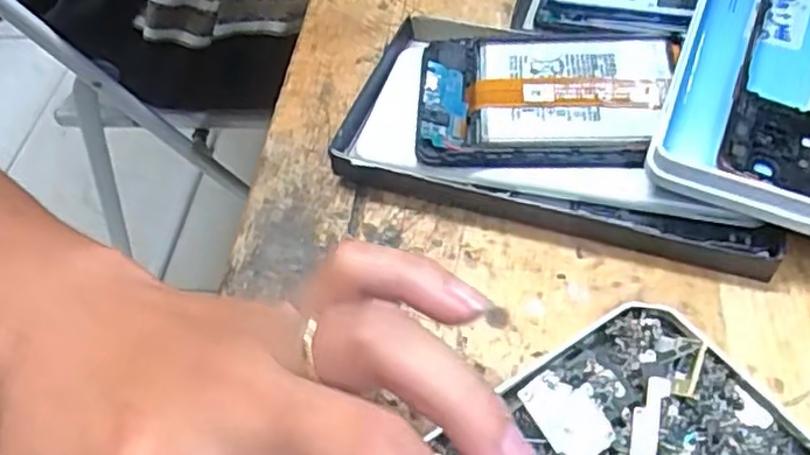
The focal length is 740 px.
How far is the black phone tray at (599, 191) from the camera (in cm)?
30.6
